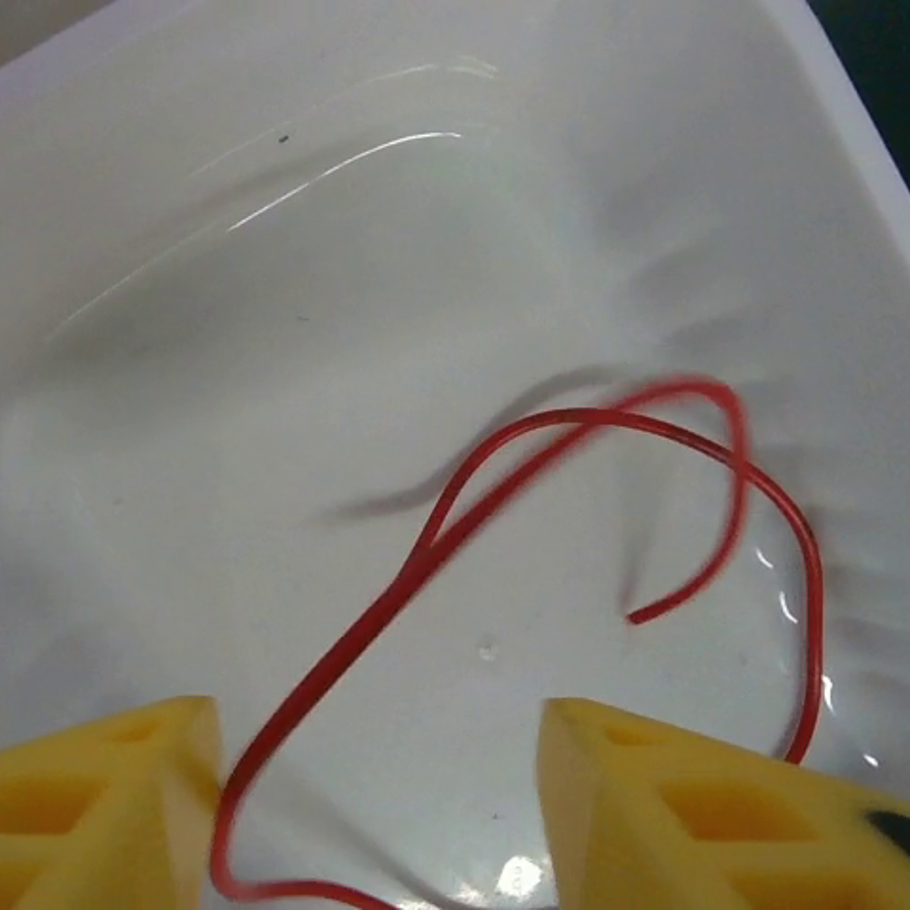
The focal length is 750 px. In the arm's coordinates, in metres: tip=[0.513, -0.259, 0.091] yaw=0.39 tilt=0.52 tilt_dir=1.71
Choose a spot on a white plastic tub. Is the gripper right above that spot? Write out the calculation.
White plastic tub: pixel (139, 345)
Spot straight below the gripper: (336, 589)
Error right in the picture: about -0.041 m
Error up in the picture: about 0.052 m
Picture right, in the arm's axes = (cos(yaw), sin(yaw)) = (cos(0.39), sin(0.39)) = (0.925, 0.380)
Picture up, in the arm's axes = (-sin(yaw), cos(yaw)) = (-0.380, 0.925)
Move = error right * picture right + error up * picture up = -0.041 * (0.925, 0.380) + 0.052 * (-0.380, 0.925) = (-0.058, 0.033) m
Target = tip + move = (0.513, -0.259) + (-0.058, 0.033) = (0.455, -0.226) m
Length of the move = sqrt((-0.058)^2 + 0.033^2) = 0.067 m
Lined up (within 0.02 m)? 0.067 >= 0.02, so no
